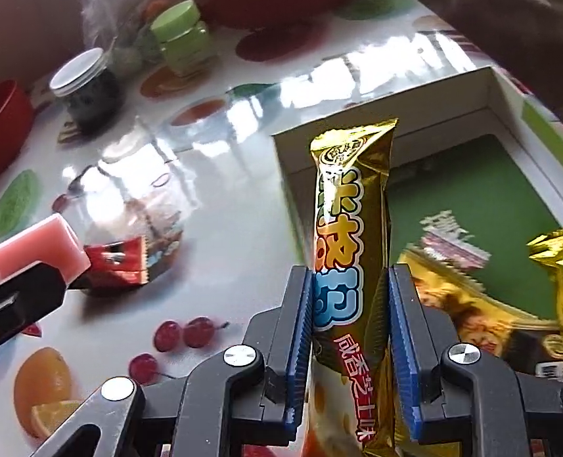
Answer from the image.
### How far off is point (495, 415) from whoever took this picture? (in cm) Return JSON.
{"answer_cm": 5.9}

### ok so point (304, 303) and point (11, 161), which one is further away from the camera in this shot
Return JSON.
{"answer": "point (11, 161)"}

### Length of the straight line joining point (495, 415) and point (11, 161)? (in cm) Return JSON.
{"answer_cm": 53.3}

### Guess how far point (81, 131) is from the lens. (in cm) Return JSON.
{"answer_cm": 39.5}

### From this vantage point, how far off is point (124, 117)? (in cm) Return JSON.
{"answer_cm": 38.0}

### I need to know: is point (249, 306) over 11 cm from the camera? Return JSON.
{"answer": true}

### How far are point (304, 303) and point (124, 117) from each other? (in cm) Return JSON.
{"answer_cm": 34.6}

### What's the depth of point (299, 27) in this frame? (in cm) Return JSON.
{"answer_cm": 38.0}

